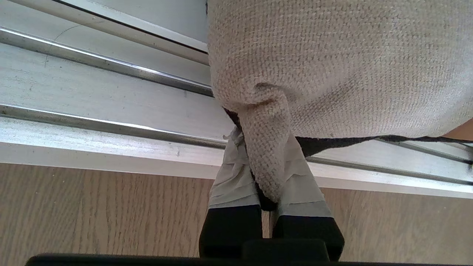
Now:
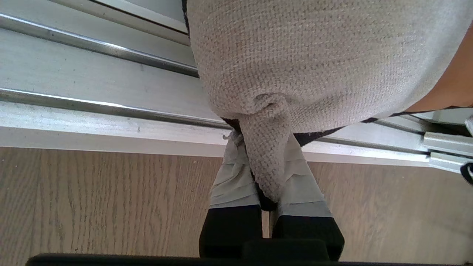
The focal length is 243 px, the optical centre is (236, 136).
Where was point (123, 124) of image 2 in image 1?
[164, 148]
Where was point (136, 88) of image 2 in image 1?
[179, 114]
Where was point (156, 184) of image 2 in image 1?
[188, 205]
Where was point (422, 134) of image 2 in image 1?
[469, 163]
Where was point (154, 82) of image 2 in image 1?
[195, 108]
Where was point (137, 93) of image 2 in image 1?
[179, 118]
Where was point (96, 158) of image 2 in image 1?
[134, 176]
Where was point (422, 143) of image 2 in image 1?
[469, 173]
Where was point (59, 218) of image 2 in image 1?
[96, 233]
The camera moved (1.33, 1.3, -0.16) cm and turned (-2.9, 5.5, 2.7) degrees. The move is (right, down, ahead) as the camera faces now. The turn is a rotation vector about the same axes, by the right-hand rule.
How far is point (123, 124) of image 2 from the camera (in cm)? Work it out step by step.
Match in image 1: (164, 148)
Lens distortion: small
Without the rotation = (164, 148) rotated by (2.9, -5.5, -2.7) degrees = (138, 140)
Parallax in y = 140 - 124 = 16 px
Pixels from centre = 140 - 136 = 4 px
Depth = (focal length * move down - pixels from centre * move ahead) / parallax = (243 * 1.3 - 4 * (-0.16)) / 16 = (315.9 - (-0.64)) / 16 = 316.54 / 16 = 19.8 cm
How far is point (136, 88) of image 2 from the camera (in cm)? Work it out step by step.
Match in image 1: (179, 114)
Lens distortion: small
Without the rotation = (179, 114) rotated by (2.9, -5.5, -2.7) degrees = (152, 104)
Parallax in x = 152 - 136 = 16 px
Pixels from centre = 152 - 236 = -84 px
Depth = (focal length * move right - pixels from centre * move ahead) / parallax = (243 * 1.33 - (-84) * (-0.16)) / 16 = (323.19 - 13.44) / 16 = 309.75 / 16 = 19.4 cm
